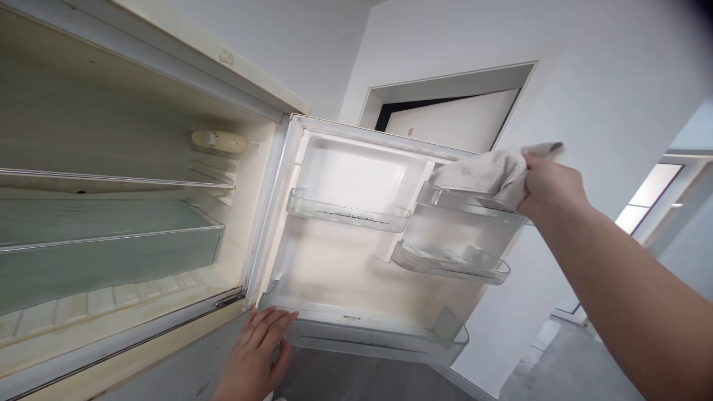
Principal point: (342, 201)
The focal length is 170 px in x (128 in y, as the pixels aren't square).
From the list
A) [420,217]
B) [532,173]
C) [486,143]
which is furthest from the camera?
[486,143]

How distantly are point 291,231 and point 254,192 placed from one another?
148mm

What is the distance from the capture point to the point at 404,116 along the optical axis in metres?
1.39

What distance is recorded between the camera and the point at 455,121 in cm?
108.3

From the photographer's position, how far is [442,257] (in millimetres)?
364

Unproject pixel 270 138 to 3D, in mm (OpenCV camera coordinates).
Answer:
(-149, -172, 357)

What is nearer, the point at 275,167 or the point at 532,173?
the point at 532,173

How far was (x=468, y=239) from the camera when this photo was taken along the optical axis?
14.76 inches

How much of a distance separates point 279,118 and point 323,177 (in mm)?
181

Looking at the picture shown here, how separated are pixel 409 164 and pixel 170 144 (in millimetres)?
765

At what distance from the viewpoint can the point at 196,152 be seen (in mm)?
601

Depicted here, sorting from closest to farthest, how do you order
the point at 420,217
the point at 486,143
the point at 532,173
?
1. the point at 532,173
2. the point at 420,217
3. the point at 486,143

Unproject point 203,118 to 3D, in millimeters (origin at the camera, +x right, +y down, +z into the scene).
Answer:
(-365, -289, 452)

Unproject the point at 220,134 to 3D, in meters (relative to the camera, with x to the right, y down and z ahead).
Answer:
(-0.277, -0.201, 0.393)

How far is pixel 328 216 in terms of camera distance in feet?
0.86

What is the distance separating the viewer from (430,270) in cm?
28.3

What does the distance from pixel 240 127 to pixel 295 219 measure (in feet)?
1.14

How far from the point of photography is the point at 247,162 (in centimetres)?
40.6

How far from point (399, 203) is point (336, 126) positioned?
0.745ft

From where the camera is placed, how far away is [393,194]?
35.0cm

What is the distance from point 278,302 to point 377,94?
159.2 centimetres

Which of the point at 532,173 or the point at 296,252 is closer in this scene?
the point at 532,173
